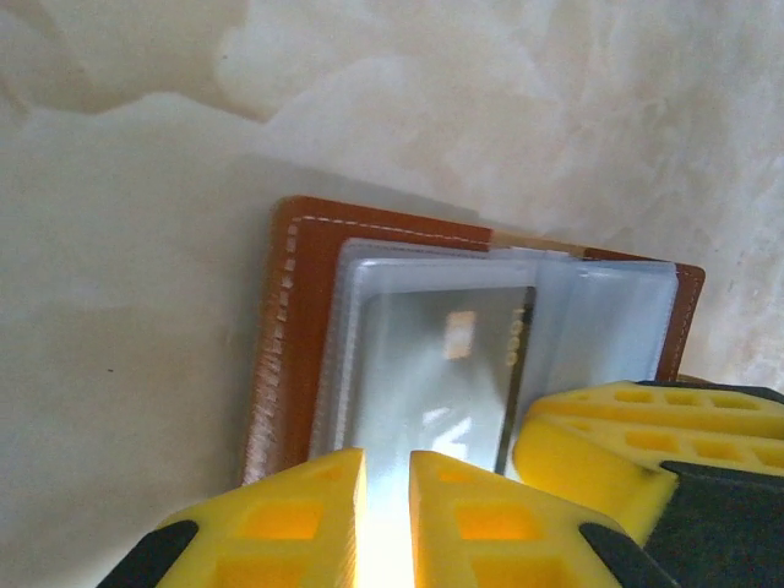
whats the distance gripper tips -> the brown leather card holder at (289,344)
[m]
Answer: 0.032 metres away.
